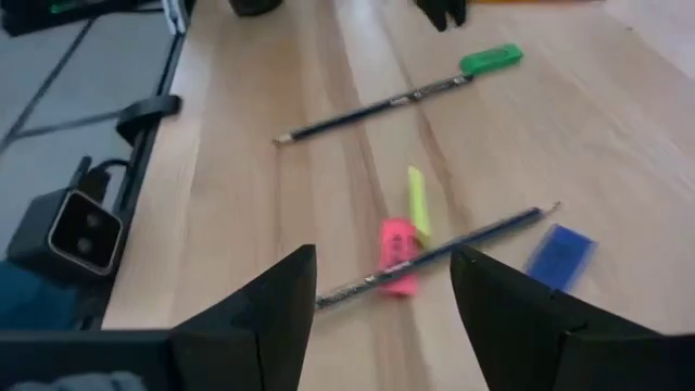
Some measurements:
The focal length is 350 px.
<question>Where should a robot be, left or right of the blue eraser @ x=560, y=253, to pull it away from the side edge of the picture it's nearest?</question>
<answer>Left.</answer>
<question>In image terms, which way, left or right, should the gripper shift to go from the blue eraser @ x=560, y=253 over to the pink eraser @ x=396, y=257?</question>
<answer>Left.</answer>
